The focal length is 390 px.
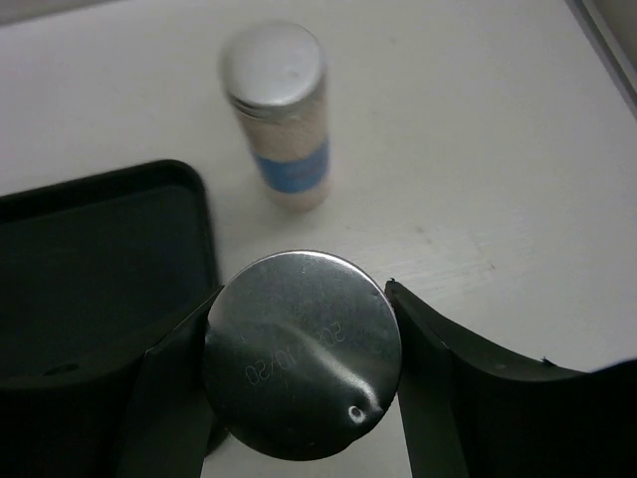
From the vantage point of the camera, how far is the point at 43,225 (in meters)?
0.349

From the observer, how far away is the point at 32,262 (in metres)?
0.339

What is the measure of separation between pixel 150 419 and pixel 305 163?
20.7 centimetres

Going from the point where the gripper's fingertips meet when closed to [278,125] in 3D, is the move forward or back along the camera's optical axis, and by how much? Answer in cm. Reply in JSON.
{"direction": "forward", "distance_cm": 7.2}

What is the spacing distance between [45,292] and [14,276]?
34 millimetres

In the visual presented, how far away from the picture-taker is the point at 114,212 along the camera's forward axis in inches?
13.78

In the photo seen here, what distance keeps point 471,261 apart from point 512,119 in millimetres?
146

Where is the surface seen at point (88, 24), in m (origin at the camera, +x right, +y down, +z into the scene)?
(-0.252, -0.237, 0.420)

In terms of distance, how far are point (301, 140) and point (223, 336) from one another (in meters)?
0.163

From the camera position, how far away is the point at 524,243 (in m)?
0.326

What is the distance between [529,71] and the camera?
1.242 ft

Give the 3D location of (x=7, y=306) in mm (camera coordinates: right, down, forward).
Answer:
(-266, 54, 328)

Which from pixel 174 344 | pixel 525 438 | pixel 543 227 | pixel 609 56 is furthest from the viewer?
pixel 609 56

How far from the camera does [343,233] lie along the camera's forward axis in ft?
1.101

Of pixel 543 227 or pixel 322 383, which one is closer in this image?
pixel 322 383

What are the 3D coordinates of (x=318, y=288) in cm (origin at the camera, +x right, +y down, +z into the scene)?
(-0.1, 1.2, 10.6)

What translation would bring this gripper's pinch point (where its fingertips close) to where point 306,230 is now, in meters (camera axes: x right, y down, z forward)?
(-0.007, -0.030, 0.189)

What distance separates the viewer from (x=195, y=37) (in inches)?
16.09

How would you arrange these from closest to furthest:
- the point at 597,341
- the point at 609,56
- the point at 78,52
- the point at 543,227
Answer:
the point at 597,341 → the point at 543,227 → the point at 609,56 → the point at 78,52

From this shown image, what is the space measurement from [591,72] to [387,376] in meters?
0.420

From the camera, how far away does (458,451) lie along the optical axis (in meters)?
0.070

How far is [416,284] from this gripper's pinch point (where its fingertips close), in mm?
190

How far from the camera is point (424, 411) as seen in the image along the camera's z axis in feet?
0.309

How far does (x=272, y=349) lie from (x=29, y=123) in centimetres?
42.1

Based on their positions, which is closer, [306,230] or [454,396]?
[454,396]

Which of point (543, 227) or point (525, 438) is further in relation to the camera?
point (543, 227)

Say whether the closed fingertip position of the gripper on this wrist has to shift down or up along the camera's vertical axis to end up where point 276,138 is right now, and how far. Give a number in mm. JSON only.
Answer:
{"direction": "up", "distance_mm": 81}
